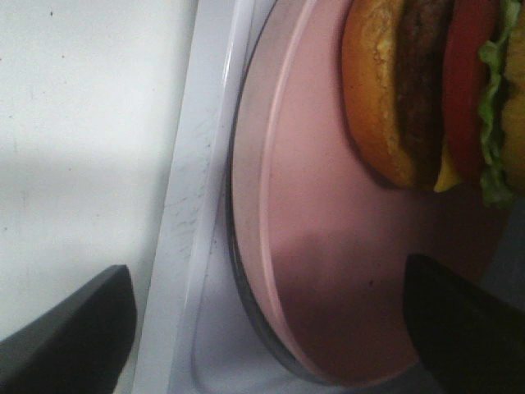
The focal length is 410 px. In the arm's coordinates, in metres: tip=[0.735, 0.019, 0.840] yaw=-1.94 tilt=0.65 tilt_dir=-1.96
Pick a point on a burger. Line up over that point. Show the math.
Burger: at (426, 91)
Where the gripper would land: (187, 228)
Error right in the image ≈ 0.074 m
Error up in the image ≈ 0.050 m
Image right, in the arm's axes = (cos(yaw), sin(yaw)) = (cos(-1.94), sin(-1.94)) = (-0.361, -0.933)
Image up, in the arm's axes = (-sin(yaw), cos(yaw)) = (0.933, -0.361)
Move = error right · image right + error up · image up = 0.074 · (-0.361, -0.933) + 0.050 · (0.933, -0.361) = (0.020, -0.087) m
Target = tip + move = (0.735, 0.019) + (0.020, -0.087) = (0.755, -0.068) m
Distance to move = √(0.020² + (-0.087)²) = 0.089 m
Lined up before the move (within 0.02 m)? 0.089 ≥ 0.02, so no
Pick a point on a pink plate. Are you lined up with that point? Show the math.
Pink plate: at (327, 247)
Where the gripper would land: (187, 228)
Error right in the image ≈ 0.065 m
Error up in the image ≈ -0.025 m
Image right, in the arm's axes = (cos(yaw), sin(yaw)) = (cos(-1.94), sin(-1.94)) = (-0.361, -0.933)
Image up, in the arm's axes = (-sin(yaw), cos(yaw)) = (0.933, -0.361)
Move = error right · image right + error up · image up = 0.065 · (-0.361, -0.933) + (-0.025) · (0.933, -0.361) = (-0.047, -0.052) m
Target = tip + move = (0.735, 0.019) + (-0.047, -0.052) = (0.688, -0.033) m
Distance to move = √((-0.047)² + (-0.052)²) = 0.070 m
Lined up (within 0.02 m)? 0.070 ≥ 0.02, so no
